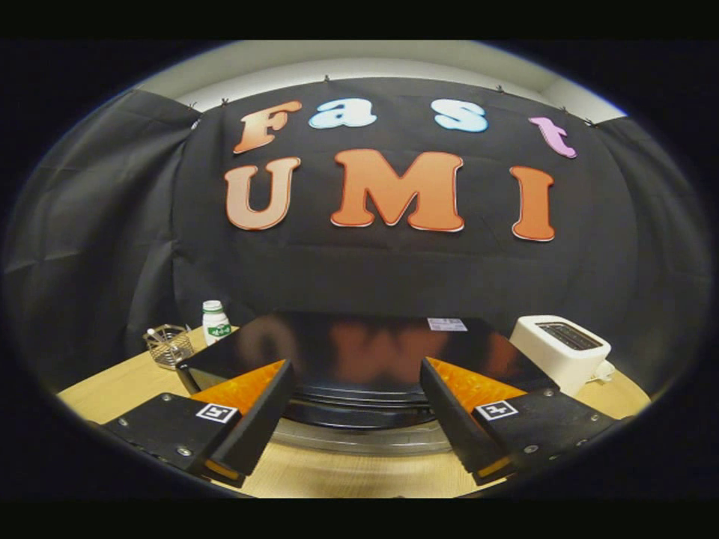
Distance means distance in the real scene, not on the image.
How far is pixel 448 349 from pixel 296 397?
0.616 ft

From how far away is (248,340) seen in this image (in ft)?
0.893

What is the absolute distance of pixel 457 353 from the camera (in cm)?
25.4

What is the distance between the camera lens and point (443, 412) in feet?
0.296

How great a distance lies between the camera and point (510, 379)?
0.598 ft

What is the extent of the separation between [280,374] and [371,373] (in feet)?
0.405

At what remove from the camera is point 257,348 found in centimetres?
25.5

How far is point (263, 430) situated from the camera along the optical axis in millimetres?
75

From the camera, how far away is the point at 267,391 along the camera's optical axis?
0.098m

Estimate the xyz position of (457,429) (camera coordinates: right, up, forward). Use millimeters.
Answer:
(40, -74, 70)

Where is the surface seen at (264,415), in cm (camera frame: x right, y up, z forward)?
(-4.2, -7.5, 8.2)

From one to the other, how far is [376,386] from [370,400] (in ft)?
0.075

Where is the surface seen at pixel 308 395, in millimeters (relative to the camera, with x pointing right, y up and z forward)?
(-43, -124, 177)

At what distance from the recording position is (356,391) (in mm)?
187

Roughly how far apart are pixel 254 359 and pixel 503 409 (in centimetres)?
24.0

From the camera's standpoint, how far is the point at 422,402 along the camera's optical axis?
16.6 centimetres

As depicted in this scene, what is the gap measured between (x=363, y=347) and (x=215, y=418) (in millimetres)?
229

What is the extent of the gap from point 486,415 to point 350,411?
140 mm
